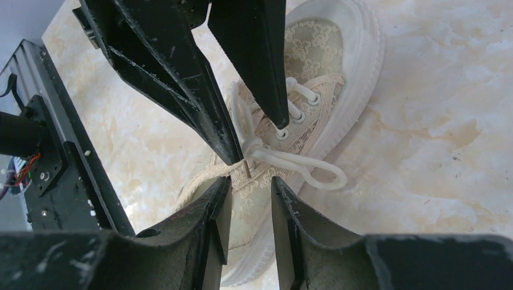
- The sole at <253, 264>: which way does the shoe at <334, 45> have to move to get there, right or left?
1) left 2) right
- 1)
- The sole at <253, 264> is the goal: which vertical direction on screen gets the shoe at <334, 45> there?
1) up 2) down
- 2)
